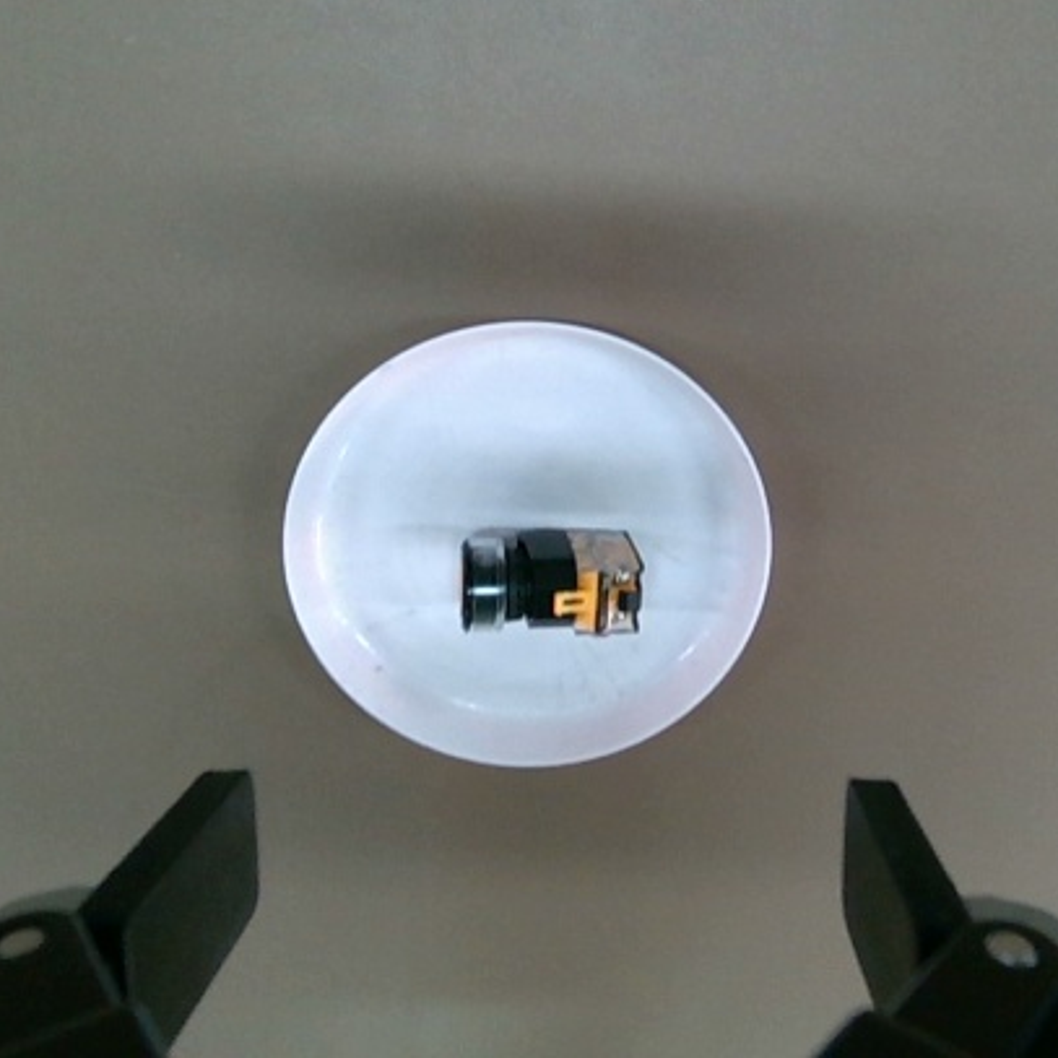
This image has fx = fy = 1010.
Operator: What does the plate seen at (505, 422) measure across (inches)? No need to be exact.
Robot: About 7 in, judging by the image.
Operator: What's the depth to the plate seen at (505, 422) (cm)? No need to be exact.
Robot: It's 38 cm away.
